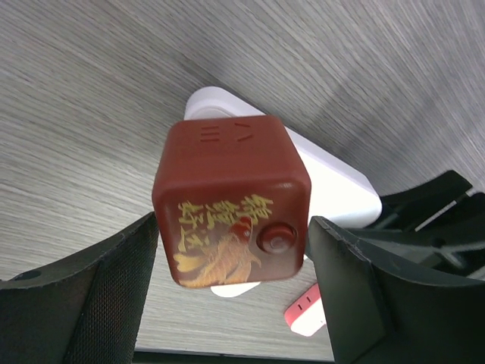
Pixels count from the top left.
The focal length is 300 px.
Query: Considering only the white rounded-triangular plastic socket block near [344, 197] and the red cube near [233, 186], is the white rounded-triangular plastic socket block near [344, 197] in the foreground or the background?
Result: the background
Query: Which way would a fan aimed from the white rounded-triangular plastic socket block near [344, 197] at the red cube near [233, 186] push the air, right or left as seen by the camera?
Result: left
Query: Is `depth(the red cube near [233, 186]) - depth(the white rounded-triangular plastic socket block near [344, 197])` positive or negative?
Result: negative
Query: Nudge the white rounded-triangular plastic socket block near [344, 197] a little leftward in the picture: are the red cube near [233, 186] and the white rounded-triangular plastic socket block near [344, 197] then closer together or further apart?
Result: closer together
